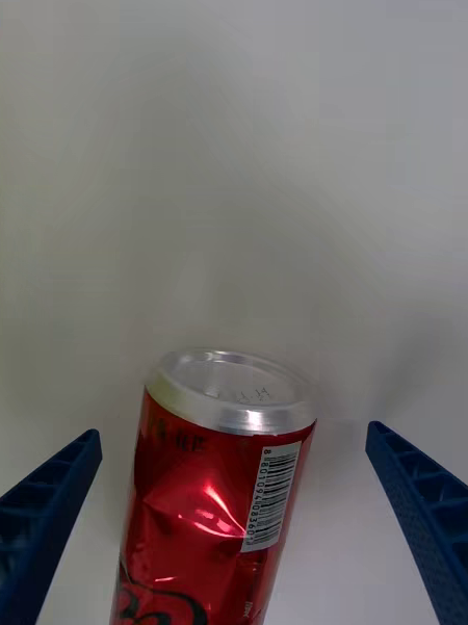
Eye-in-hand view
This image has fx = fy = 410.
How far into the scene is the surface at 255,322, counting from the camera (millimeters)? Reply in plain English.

The distance from the camera to the surface at 255,322 is 149 millimeters.

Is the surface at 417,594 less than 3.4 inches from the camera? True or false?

False

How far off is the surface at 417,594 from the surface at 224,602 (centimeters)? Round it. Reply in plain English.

The distance separating the surface at 224,602 and the surface at 417,594 is roughly 9 centimeters.

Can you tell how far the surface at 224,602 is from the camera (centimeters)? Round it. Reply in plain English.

From the lens, the surface at 224,602 is about 11 centimeters away.

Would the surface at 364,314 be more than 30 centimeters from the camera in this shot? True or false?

False

